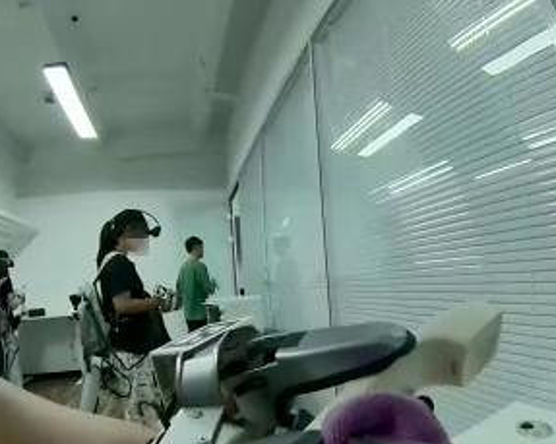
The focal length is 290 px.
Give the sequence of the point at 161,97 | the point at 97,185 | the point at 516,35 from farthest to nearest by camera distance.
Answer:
the point at 97,185 → the point at 161,97 → the point at 516,35

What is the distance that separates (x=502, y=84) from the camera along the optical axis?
0.534m

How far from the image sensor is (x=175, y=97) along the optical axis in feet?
12.880

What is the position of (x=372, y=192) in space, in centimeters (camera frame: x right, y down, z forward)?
(34.1, -11.3, 103.7)

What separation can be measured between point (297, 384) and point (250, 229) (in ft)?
9.639

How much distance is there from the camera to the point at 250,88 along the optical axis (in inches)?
123.95

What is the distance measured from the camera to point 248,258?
323.8 cm

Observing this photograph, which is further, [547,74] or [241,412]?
[547,74]

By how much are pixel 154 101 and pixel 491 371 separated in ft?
14.851

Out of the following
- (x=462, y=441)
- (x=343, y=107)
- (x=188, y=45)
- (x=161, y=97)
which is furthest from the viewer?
(x=161, y=97)

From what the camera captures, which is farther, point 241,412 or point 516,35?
point 516,35

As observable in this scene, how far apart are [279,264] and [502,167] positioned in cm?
171.0

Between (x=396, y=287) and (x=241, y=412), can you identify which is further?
(x=396, y=287)

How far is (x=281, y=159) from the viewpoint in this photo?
82.44 inches

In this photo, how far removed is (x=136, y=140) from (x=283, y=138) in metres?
3.416

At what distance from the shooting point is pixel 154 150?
15.067ft

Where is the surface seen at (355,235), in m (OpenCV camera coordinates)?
(0.306, 0.049, 1.139)

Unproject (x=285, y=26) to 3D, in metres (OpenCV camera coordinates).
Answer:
(0.014, -1.467, 2.079)

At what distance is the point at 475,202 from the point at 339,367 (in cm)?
65.1

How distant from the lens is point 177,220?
176.30 inches

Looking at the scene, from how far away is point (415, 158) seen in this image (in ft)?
2.698

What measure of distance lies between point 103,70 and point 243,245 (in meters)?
2.669

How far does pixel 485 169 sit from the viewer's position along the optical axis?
0.582 metres
